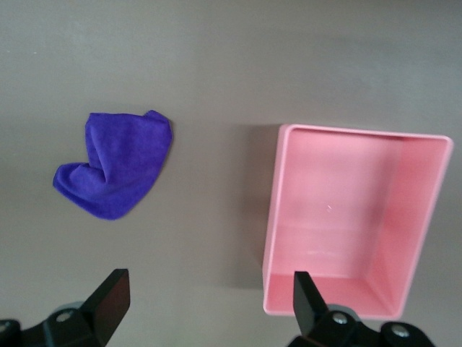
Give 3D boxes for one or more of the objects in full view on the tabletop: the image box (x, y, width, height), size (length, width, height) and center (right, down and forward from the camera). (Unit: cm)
1. blue cloth: [53, 111, 120, 109]; [22.0, 14.3, 4.3]; [-19.9, -1.8, 47.4] cm

